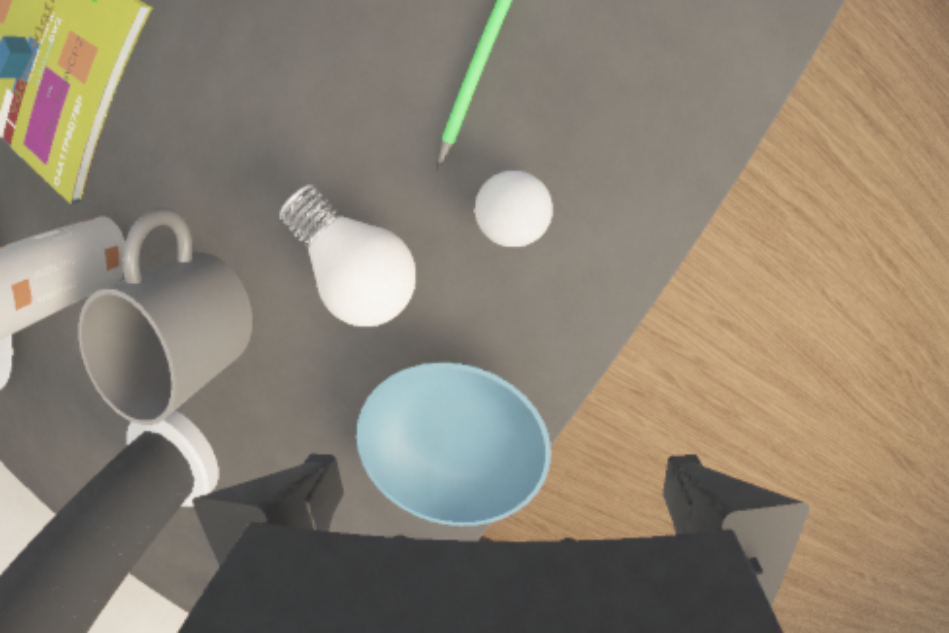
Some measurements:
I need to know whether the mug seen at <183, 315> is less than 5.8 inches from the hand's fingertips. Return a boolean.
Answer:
False
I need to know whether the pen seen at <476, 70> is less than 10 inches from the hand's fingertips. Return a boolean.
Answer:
True
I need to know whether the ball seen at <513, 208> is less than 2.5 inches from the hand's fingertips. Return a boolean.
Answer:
False
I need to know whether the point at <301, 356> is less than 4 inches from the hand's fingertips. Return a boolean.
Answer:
False
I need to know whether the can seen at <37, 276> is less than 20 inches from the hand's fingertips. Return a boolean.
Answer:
True
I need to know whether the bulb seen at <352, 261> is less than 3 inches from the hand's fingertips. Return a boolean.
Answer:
False
